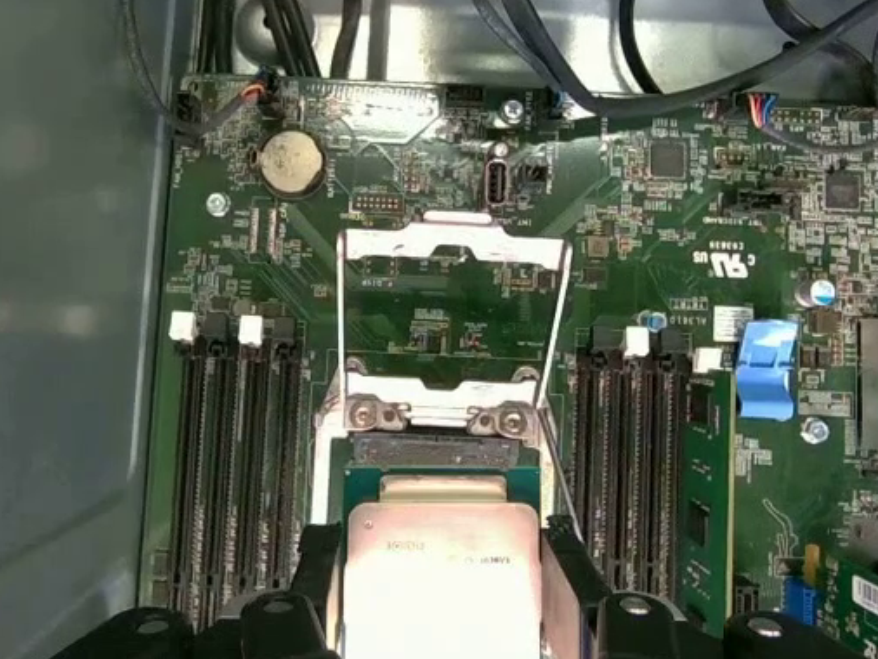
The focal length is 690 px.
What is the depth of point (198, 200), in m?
0.224
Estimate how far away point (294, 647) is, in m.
0.093
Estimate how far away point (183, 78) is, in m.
0.232
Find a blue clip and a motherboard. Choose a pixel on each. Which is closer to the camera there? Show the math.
Blue clip: pixel (764, 363), depth ≈ 21.7 cm
Motherboard: pixel (729, 467), depth ≈ 18.4 cm
Depths: 18.4 < 21.7
Closer: motherboard
